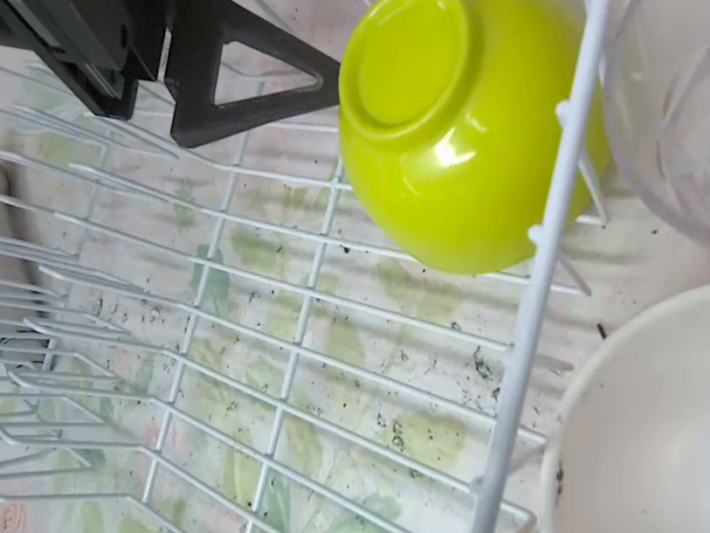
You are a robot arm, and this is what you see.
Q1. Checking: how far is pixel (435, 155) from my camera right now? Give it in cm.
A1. 19.1 centimetres

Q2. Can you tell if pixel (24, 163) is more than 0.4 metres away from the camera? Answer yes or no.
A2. yes

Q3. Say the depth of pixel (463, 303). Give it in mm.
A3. 258 millimetres

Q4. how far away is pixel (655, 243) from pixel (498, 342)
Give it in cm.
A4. 7.5 centimetres

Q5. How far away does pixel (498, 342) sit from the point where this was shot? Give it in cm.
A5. 24.2 centimetres

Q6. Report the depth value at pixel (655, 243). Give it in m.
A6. 0.207 metres

